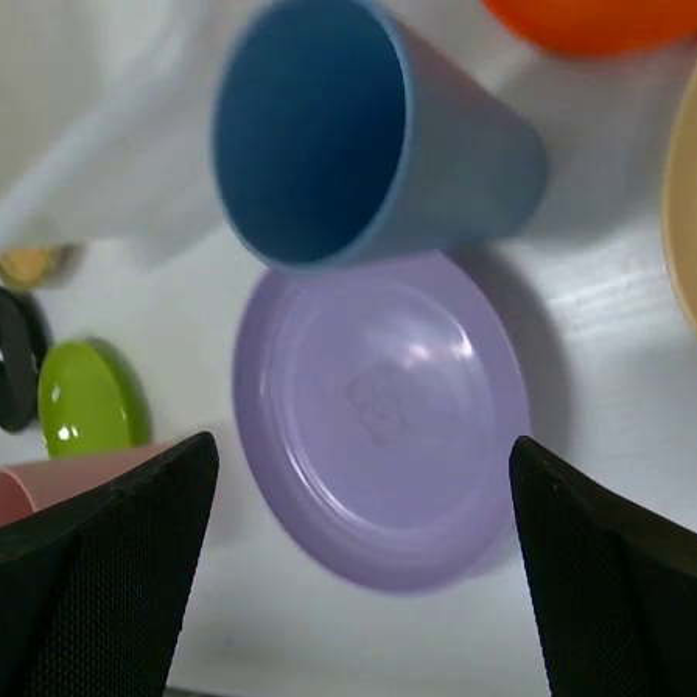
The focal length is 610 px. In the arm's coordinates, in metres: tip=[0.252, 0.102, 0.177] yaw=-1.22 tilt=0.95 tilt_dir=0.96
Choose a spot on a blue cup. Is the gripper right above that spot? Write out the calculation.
Blue cup: at (357, 131)
Spot straight below the gripper: (597, 374)
Error right in the image ≈ -0.079 m
Error up in the image ≈ 0.101 m
Image right, in the arm's axes = (cos(yaw), sin(yaw)) = (cos(-1.22), sin(-1.22)) = (0.344, -0.939)
Image up, in the arm's axes = (-sin(yaw), cos(yaw)) = (0.939, 0.344)
Move = error right * image right + error up * image up = -0.079 * (0.344, -0.939) + 0.101 * (0.939, 0.344) = (0.068, 0.109) m
New position = tip + move = (0.252, 0.102) + (0.068, 0.109) = (0.320, 0.211) m
Distance to move = sqrt(0.068^2 + 0.109^2) = 0.128 m
Lined up (within 0.02 m)? 0.128 >= 0.02, so no
